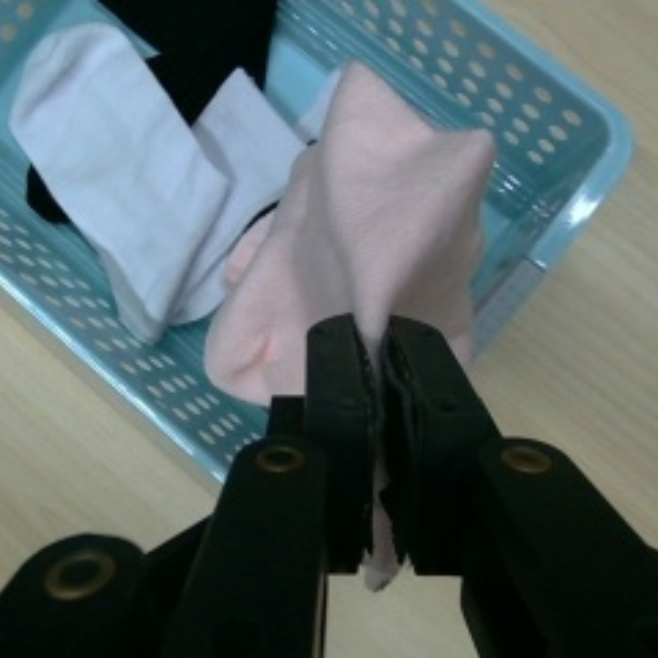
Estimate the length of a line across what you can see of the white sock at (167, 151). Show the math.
Physical size: about 11.9 cm
Endpoints: (64, 212), (263, 96)
Size in pixels = sqrt((263 - 64)^2 + (212 - 96)^2) = 230 px
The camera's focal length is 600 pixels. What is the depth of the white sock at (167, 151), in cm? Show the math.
Distance = focal length * physical size / size in pixels = 600 * 11.9 / 230 = 31.0 cm
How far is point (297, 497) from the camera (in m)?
0.064
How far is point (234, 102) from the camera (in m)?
0.302
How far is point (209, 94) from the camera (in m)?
0.309
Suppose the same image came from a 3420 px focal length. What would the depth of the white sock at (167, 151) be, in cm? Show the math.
Distance = focal length * physical size / size in pixels = 3420 * 11.9 / 230 = 176.9 cm
